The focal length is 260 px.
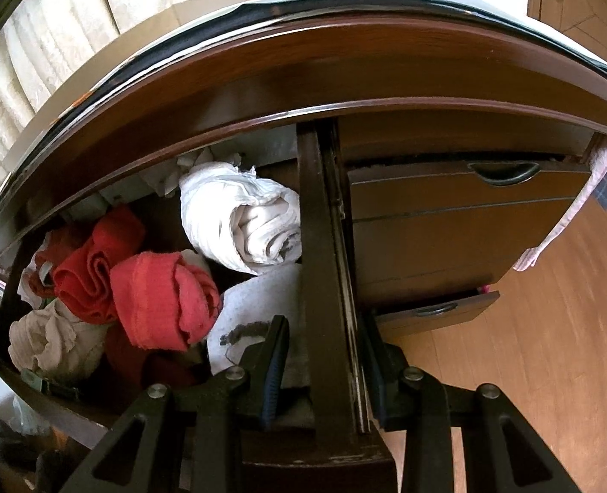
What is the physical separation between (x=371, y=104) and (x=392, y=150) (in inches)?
2.60

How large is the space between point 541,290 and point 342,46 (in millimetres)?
997

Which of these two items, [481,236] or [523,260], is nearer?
[481,236]

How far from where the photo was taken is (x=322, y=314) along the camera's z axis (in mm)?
95

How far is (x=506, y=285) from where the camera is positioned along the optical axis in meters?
0.68

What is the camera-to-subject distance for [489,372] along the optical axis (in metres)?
0.56

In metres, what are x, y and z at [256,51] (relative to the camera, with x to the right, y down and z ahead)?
(-0.022, -0.084, 0.090)

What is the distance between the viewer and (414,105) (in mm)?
121

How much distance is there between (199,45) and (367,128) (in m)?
0.11

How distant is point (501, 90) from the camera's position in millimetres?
100

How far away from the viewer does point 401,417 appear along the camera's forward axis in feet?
0.20

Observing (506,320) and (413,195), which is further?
(506,320)

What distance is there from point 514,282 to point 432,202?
0.76m

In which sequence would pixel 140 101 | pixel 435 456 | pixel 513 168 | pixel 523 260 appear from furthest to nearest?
pixel 523 260, pixel 513 168, pixel 140 101, pixel 435 456

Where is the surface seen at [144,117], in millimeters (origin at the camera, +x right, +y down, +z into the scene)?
(-86, -69, 110)

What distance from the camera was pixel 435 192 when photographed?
7.97 inches

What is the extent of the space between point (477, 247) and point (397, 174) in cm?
19.5

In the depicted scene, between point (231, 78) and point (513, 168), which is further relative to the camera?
point (513, 168)

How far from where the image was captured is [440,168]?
0.18 m

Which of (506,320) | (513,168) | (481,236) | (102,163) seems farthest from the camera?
(506,320)

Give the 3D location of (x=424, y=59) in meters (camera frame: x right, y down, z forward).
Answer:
(0.055, -0.090, 0.093)

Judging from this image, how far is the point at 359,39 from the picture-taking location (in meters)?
0.09

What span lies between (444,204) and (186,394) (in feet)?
0.78
